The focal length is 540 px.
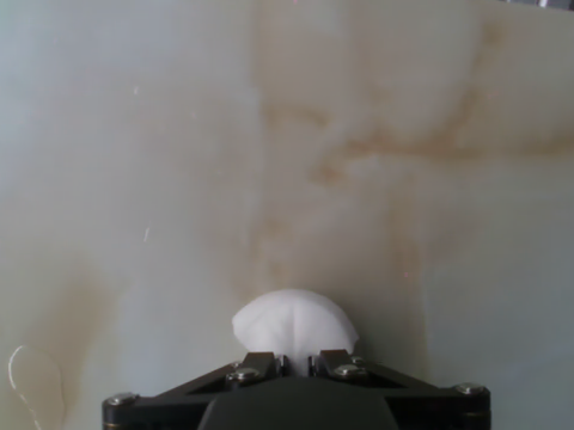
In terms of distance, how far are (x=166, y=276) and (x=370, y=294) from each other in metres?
0.11

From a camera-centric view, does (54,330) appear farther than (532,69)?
Yes

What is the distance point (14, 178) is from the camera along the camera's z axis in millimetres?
284

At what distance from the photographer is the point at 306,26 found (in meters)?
0.27

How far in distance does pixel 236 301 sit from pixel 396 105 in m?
0.13

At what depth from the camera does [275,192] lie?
0.28 m

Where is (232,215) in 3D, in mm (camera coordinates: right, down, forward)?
(-28, 0, 280)

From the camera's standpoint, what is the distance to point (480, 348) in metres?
0.28

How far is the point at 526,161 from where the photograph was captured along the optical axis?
270mm

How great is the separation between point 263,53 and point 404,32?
0.236 ft

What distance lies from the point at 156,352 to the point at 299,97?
15.2cm

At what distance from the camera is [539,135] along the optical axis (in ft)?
0.88

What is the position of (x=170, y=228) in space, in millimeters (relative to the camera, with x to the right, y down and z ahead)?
(-60, 7, 282)

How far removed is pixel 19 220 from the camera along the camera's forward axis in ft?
0.94

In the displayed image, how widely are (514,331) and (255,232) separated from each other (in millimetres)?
142

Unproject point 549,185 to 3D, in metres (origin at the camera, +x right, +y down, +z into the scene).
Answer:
(0.133, -0.015, 0.270)

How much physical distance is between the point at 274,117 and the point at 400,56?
7.1 centimetres

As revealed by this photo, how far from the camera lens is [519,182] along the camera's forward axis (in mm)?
271

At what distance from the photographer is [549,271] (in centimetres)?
27.2
